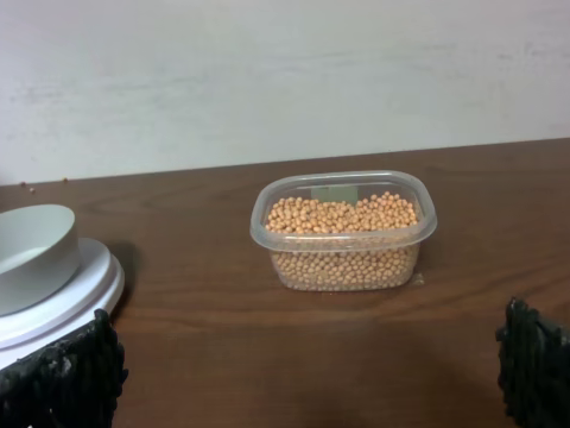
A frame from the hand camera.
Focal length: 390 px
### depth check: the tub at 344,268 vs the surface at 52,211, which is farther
The surface at 52,211 is farther.

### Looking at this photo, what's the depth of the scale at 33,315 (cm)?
Looks like 31.8 centimetres.

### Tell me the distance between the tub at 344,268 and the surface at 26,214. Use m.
roughly 0.313 metres

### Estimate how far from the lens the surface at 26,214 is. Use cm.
Depth: 38.6 centimetres.

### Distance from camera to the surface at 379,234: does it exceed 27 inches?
No.

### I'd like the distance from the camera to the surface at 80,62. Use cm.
I'd estimate 56.6 centimetres.

